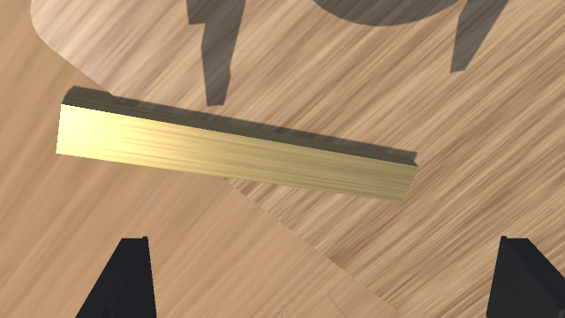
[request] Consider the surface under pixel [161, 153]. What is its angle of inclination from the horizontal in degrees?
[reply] 0 deg
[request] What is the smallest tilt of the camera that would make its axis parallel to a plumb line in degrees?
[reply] 33 deg
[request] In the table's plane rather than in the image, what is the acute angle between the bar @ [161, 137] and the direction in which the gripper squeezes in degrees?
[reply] 18 deg
